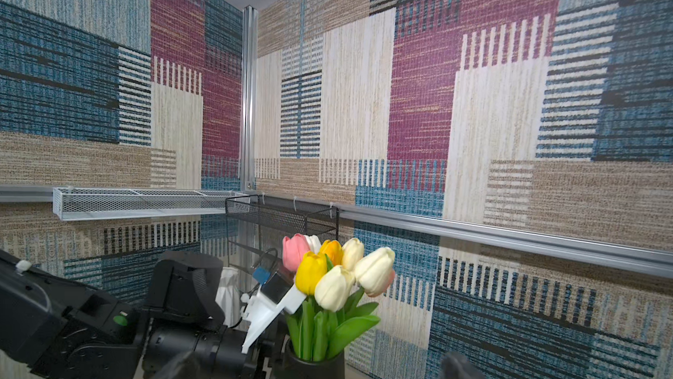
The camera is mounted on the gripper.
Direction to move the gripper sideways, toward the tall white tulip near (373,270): right.
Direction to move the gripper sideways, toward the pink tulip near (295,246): left.
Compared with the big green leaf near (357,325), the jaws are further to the left in the image.
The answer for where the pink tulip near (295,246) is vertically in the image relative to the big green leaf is up.
